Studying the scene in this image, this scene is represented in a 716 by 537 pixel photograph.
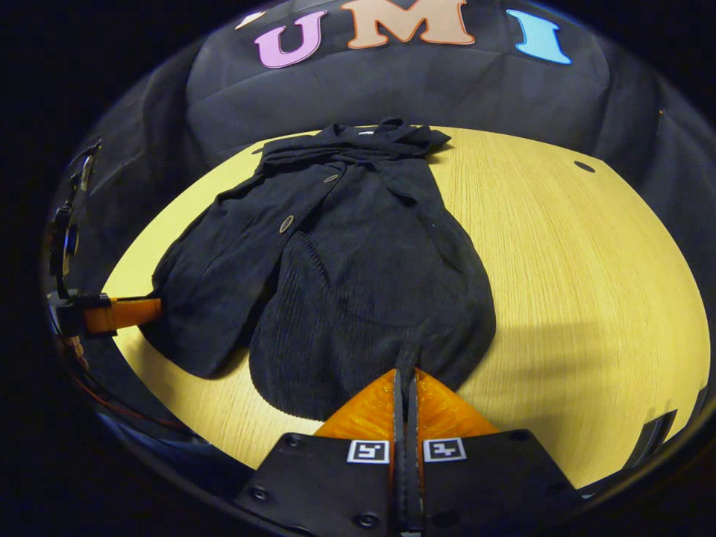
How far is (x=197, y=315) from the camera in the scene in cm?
18.4

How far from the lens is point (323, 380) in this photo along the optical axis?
0.422 ft

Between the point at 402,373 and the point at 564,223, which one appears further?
the point at 564,223

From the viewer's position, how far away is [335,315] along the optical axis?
0.502ft

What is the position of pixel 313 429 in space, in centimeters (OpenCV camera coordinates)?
(-3.1, 10.3, 11.1)

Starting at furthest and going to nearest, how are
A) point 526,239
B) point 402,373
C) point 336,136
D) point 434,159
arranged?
point 336,136 → point 434,159 → point 526,239 → point 402,373

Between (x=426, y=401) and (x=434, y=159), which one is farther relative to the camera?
(x=434, y=159)

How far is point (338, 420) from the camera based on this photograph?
0.08 meters

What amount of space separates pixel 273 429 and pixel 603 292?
11.10 inches

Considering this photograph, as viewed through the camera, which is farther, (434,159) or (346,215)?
(434,159)

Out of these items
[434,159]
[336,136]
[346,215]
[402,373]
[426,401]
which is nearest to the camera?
[426,401]

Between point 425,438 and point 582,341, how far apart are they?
5.58 inches

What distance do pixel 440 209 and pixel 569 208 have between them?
0.603 feet

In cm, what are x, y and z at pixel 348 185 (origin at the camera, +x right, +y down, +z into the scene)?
(-1.4, -11.3, 27.9)

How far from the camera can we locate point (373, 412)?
8.7 cm

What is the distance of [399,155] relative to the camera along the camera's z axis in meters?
0.32

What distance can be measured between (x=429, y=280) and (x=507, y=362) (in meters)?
0.08

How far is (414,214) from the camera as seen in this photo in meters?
0.23

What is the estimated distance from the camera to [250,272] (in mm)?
204

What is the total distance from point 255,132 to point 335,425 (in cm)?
96.8

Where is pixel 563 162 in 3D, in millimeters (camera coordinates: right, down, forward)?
(395, -264, 324)

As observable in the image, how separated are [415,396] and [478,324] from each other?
67 millimetres

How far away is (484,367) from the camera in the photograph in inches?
4.80
